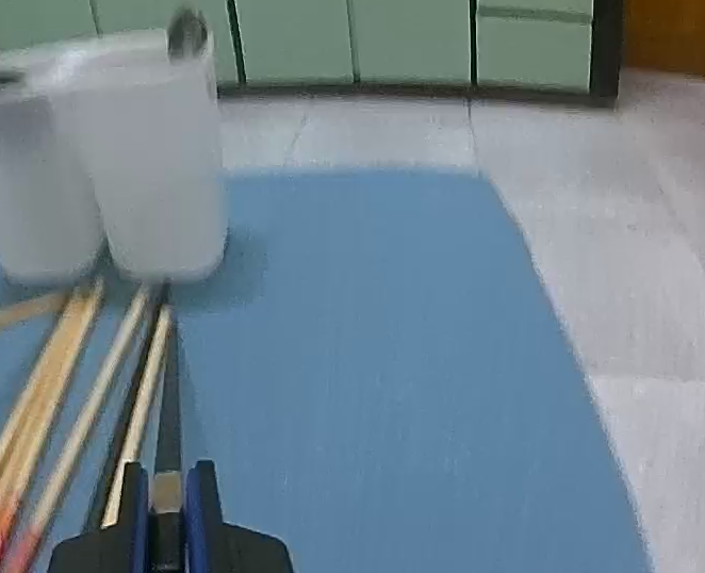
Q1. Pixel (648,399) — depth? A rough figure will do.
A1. About 1010mm.

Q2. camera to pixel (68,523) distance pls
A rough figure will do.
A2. About 232mm.

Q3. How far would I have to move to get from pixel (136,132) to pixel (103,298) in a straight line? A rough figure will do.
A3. About 103mm.

